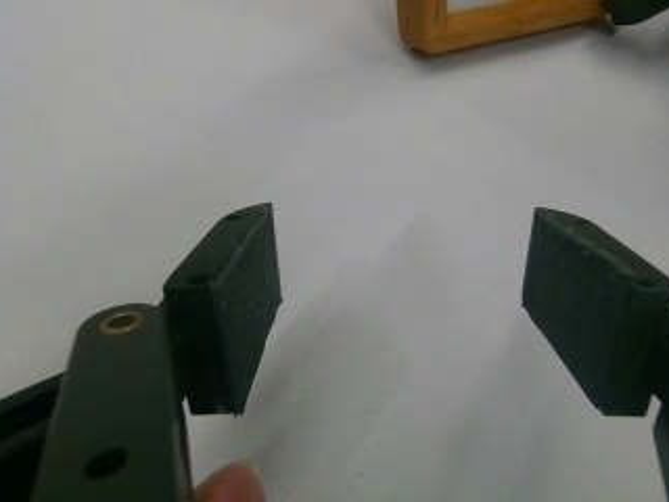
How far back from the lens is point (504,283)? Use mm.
Approx. 141 mm
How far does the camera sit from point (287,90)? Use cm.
Approx. 18.1 cm
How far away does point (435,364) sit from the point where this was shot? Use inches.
Approx. 5.0 in
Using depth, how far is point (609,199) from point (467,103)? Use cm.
Approx. 6.7 cm
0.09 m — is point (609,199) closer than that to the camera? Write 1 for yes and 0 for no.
0
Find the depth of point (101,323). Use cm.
Approx. 7.1 cm
